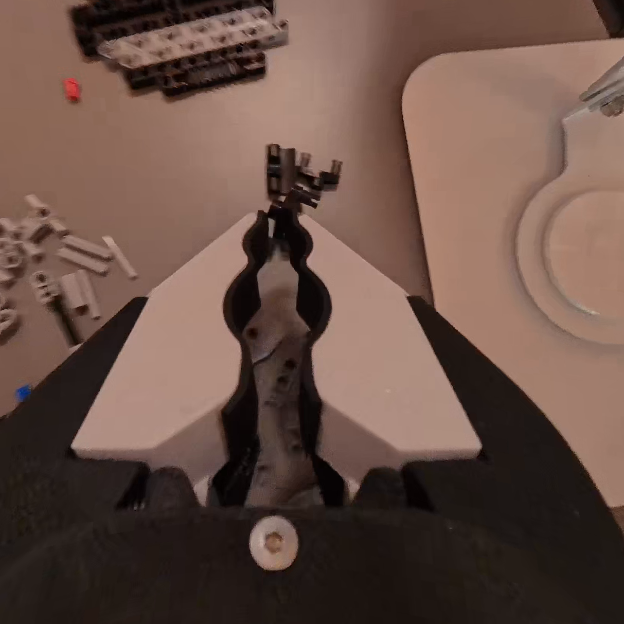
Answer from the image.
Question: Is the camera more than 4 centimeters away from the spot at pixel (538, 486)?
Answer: yes

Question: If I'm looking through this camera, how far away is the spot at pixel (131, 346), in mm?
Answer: 80 millimeters

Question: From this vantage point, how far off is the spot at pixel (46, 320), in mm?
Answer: 188 millimeters

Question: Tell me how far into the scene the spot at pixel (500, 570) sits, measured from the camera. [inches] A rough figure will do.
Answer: 2 inches

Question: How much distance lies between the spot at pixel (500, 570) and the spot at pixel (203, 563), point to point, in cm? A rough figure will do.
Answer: 3 centimeters

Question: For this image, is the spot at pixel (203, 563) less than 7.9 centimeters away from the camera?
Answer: yes

